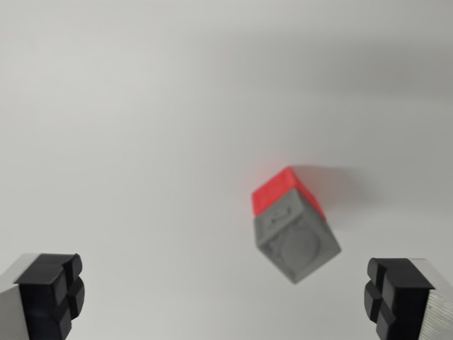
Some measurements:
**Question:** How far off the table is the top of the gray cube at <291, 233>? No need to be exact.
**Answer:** It reaches 11 cm.

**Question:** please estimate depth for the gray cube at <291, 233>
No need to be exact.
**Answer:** Maybe 32 cm.

